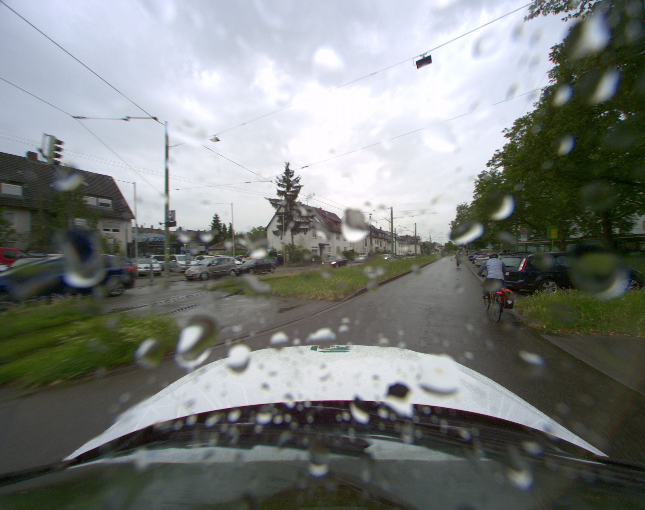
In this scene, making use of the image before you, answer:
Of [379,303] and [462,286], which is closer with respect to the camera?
[379,303]

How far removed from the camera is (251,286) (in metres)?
11.1

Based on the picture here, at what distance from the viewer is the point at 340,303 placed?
735 centimetres

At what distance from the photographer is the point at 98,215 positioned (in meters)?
29.5

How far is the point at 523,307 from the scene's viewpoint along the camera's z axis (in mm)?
6453

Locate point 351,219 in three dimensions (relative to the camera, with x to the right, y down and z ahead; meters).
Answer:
(7.28, -10.19, 72.55)

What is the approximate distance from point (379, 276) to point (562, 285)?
7525 mm

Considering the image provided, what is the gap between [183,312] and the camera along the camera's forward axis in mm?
4690

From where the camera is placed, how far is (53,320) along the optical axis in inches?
215

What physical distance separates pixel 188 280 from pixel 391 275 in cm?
1410

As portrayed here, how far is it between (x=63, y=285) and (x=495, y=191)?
33.9 metres

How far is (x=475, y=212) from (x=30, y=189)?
188 feet

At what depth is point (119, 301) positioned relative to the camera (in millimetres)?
8207

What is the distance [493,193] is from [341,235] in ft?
104

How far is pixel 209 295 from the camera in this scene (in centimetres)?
915

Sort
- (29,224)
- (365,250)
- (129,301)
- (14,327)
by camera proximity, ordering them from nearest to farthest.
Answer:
1. (14,327)
2. (129,301)
3. (29,224)
4. (365,250)

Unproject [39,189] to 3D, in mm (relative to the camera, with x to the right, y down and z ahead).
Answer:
(-29781, -6573, 25033)

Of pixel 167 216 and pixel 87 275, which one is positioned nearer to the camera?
pixel 87 275

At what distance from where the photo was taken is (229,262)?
18.5 metres

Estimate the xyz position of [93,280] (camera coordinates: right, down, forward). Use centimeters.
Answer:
(-872, 99, 900)

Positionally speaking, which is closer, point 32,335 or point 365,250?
point 32,335

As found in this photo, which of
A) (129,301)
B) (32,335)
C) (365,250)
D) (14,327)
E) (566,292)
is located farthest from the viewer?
(365,250)

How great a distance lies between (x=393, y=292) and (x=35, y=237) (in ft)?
116
